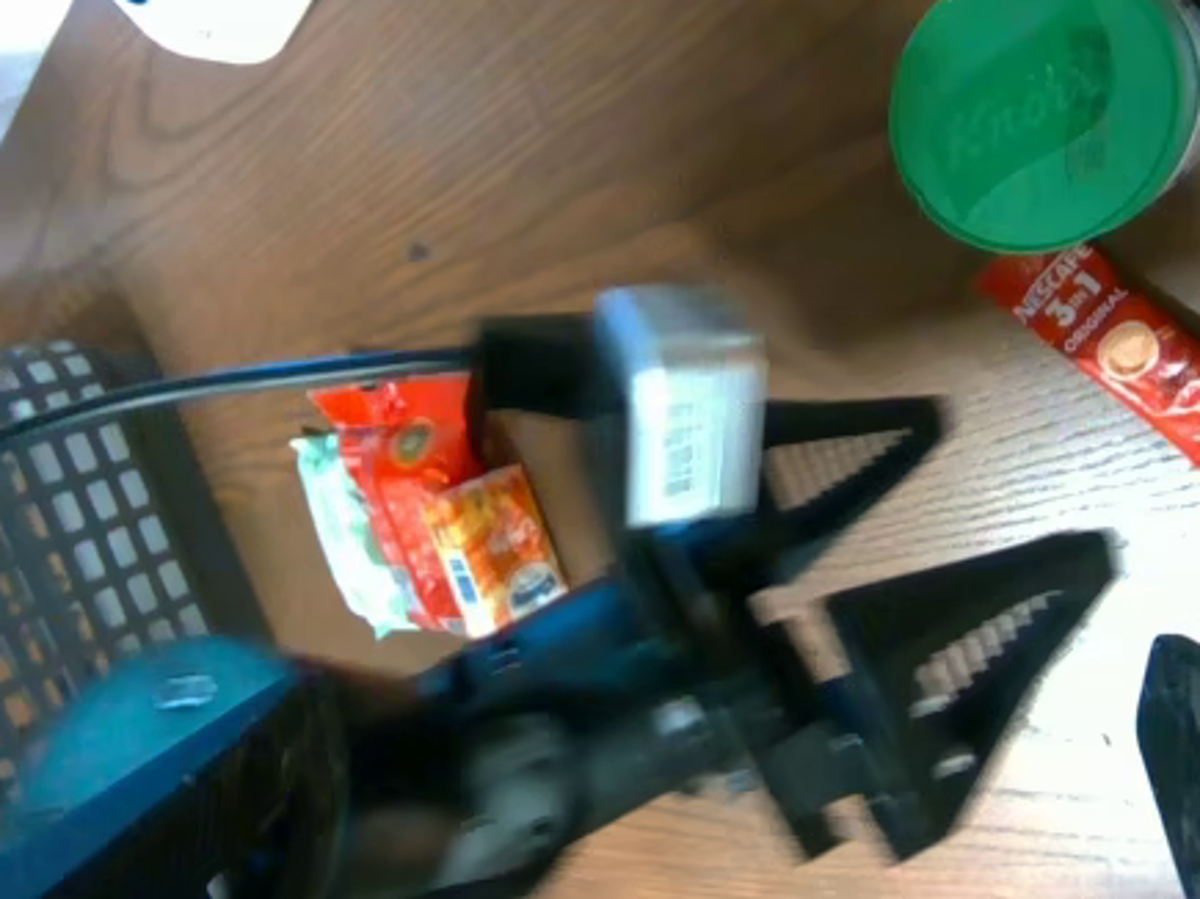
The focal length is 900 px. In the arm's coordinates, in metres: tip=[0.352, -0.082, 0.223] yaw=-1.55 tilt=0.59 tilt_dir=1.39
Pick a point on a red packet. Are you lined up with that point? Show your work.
Red packet: pixel (1096, 321)
Where the gripper would land: (1129, 325)
Gap right in the image ~ -0.010 m
Gap up in the image ~ 0.000 m
Image right, in the arm's axes = (cos(yaw), sin(yaw)) = (cos(-1.55), sin(-1.55)) = (0.021, -1.000)
Image up, in the arm's axes = (-sin(yaw), cos(yaw)) = (1.000, 0.021)
Move = gap right * image right + gap up * image up = -0.010 * (0.021, -1.000) + 0.000 * (1.000, 0.021) = (0.000, 0.010) m
Target = tip + move = (0.352, -0.082) + (0.000, 0.010) = (0.352, -0.072) m
Length of the move = sqrt(0.000**2 + 0.010**2) = 0.010 m
Lined up (within 0.02 m)? 0.010 < 0.02, so yes
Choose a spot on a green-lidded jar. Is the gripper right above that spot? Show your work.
Green-lidded jar: pixel (1060, 89)
Where the gripper would land: (1129, 325)
Gap right in the image ~ -0.010 m
Gap up in the image ~ 0.067 m
Image right, in the arm's axes = (cos(yaw), sin(yaw)) = (cos(-1.55), sin(-1.55)) = (0.021, -1.000)
Image up, in the arm's axes = (-sin(yaw), cos(yaw)) = (1.000, 0.021)
Move = gap right * image right + gap up * image up = -0.010 * (0.021, -1.000) + 0.067 * (1.000, 0.021) = (0.067, 0.011) m
Target = tip + move = (0.352, -0.082) + (0.067, 0.011) = (0.419, -0.071) m
Length of the move = sqrt(0.067**2 + 0.011**2) = 0.068 m
Lined up (within 0.02 m)? 0.068 >= 0.02, so no
